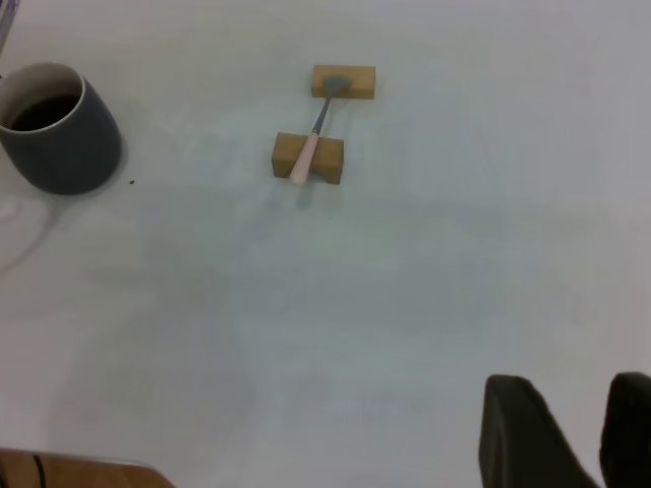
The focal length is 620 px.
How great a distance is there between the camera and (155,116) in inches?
22.82

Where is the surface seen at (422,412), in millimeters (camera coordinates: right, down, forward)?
(74, 118, 451)

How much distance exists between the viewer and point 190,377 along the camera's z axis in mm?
464

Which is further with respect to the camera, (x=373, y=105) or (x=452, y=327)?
(x=373, y=105)

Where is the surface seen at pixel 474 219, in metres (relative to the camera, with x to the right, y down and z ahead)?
(0.131, -0.026, 0.527)

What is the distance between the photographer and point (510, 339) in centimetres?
47.7

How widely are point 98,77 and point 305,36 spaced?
207 millimetres

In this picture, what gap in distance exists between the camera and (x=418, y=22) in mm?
636

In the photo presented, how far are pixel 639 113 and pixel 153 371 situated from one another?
48.7 centimetres

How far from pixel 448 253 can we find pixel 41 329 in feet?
1.075

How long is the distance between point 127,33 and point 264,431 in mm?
424

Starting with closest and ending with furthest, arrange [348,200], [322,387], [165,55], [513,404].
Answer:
[513,404] → [322,387] → [348,200] → [165,55]

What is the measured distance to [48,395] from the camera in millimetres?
458

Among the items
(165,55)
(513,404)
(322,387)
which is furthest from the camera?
(165,55)

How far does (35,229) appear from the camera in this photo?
1.719 feet

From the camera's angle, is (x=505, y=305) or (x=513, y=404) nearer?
(x=513, y=404)

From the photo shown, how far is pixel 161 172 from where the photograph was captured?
551 mm

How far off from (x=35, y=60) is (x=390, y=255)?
15.81 inches

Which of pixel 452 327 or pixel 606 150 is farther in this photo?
pixel 606 150

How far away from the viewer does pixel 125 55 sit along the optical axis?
2.019 feet

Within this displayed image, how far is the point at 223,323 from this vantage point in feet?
1.587

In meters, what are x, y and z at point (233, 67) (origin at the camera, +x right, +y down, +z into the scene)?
(-0.085, -0.178, 0.608)

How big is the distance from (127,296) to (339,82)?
0.898 ft
